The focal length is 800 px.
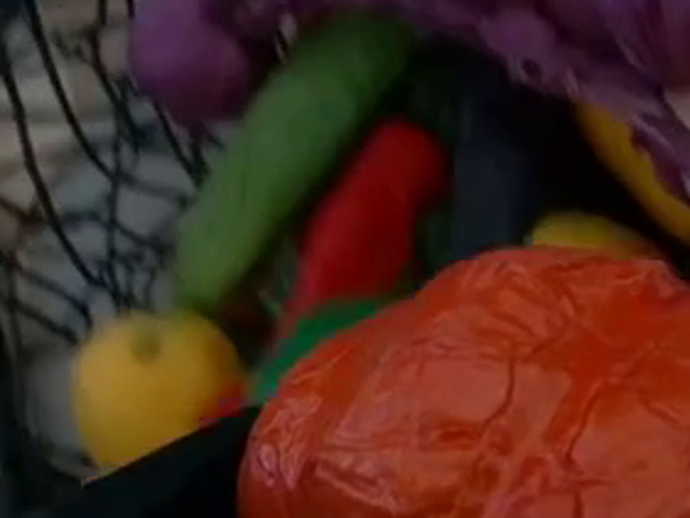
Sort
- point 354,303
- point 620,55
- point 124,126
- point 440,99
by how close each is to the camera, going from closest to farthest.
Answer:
point 620,55
point 354,303
point 440,99
point 124,126

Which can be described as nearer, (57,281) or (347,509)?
(347,509)

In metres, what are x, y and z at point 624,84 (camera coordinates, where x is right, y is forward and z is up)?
(0.070, 0.193, 0.044)

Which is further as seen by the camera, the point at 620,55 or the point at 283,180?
the point at 283,180

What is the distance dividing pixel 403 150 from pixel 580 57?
77 mm

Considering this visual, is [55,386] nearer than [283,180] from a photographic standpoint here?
No

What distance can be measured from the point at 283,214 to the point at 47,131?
0.156 m

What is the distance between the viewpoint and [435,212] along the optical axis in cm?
26.3

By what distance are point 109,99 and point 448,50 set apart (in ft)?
0.556

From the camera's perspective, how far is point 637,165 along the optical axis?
0.807 ft

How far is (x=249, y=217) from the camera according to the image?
27.6 centimetres

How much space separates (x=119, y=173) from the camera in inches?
14.32

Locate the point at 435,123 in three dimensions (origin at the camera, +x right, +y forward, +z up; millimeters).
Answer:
(31, 270, 45)

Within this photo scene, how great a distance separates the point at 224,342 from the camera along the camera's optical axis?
267mm

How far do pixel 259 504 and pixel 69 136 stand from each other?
321 mm

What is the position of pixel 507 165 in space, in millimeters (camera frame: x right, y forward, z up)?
(53, 256, 30)

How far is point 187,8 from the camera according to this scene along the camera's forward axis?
271 mm

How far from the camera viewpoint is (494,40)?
0.207m

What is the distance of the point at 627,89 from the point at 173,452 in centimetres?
14.7

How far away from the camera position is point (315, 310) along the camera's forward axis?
0.814ft

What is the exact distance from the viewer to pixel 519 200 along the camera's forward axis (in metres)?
0.253

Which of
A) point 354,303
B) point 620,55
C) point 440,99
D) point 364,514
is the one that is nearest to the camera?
point 364,514

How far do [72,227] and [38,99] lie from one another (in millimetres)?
59
